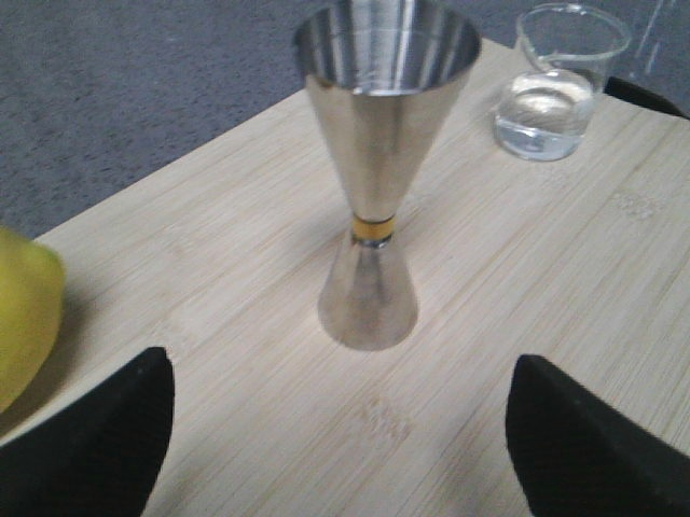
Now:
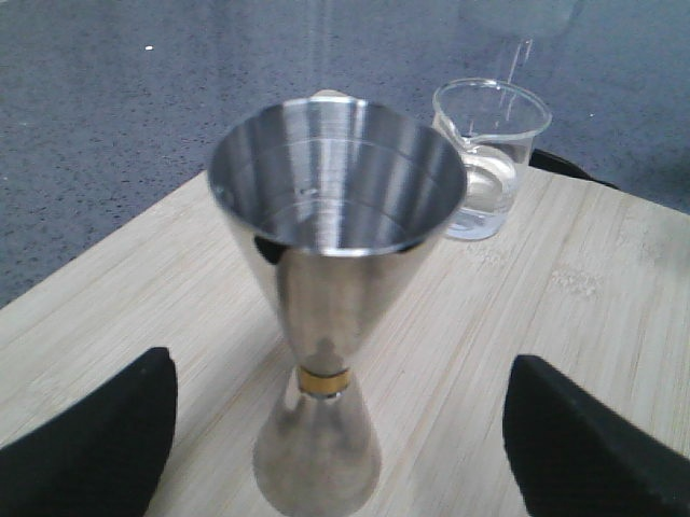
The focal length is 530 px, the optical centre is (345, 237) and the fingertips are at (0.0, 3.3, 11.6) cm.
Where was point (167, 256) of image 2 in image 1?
[272, 150]
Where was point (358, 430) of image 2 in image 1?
[396, 277]
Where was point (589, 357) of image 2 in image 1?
[628, 267]
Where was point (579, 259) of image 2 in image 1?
[645, 185]
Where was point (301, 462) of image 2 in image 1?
[348, 297]
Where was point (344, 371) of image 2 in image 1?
[386, 220]
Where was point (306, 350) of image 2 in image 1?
[356, 196]
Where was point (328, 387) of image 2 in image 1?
[373, 233]
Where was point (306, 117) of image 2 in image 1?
[368, 11]
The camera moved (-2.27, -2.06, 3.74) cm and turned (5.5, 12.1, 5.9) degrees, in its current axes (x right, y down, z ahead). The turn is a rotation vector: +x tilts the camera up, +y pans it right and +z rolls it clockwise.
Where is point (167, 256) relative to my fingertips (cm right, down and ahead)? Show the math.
Match in image 1: (272, 150)
Lens distortion: small
Corrected for the turn = (272, 150) rotated by (-5.5, -12.1, -5.9) degrees = (148, 213)
Parallax in y = 213 - 256 = -43 px
Pixels from centre = 213 - 237 = -24 px
Depth = (focal length × move down - pixels from centre × move ahead) / parallax = (530 × (-2.06) - (-24) × 3.74) / (-43) = (-1091.8 - (-89.76)) / (-43) = -1002.04 / (-43) = 23.3 cm
Right of the camera = (x - centre x) × depth / focal length = (167 - 345) × 23.3 / 530 = -7.8 cm
Down from the camera = (y - centre y) × depth / focal length = (256 - 237) × 23.3 / 530 = 0.8 cm
From the fingertips = (right, down, depth) - fingertips = (-7.8, 0.8, 23.3) - (0.0, 3.3, 11.6) = (-7.8, -2.5, 11.7) cm
Between the fingers? no
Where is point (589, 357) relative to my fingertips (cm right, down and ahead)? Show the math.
Match in image 1: (628, 267)
Lens distortion: small
Corrected for the turn = (628, 267) rotated by (-5.5, -12.1, -5.9) degrees = (502, 292)
Parallax in x = 502 - 589 = -87 px
Pixels from centre = 502 - 345 = 157 px
Depth = (focal length × move right - pixels from centre × move ahead) / parallax = (530 × (-2.27) - 157 × 3.74) / (-87) = (-1203.1 - 587.18) / (-87) = -1790.28 / (-87) = 20.6 cm
Right of the camera = (x - centre x) × depth / focal length = (589 - 345) × 20.6 / 530 = 9.5 cm
Down from the camera = (y - centre y) × depth / focal length = (357 - 237) × 20.6 / 530 = 4.7 cm
From the fingertips = (right, down, depth) - fingertips = (9.5, 4.7, 20.6) - (0.0, 3.3, 11.6) = (9.5, 1.4, 9.0) cm
Between the fingers? no
